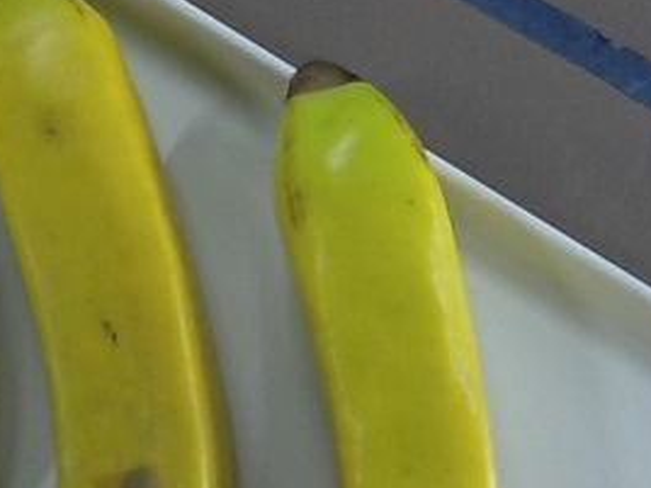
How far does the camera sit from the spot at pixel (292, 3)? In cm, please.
25.2
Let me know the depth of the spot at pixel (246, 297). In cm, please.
24.3
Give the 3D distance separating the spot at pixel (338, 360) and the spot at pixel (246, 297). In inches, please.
1.5
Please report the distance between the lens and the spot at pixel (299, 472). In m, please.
0.240
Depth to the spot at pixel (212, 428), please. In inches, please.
8.3
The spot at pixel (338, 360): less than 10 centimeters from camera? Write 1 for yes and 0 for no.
0
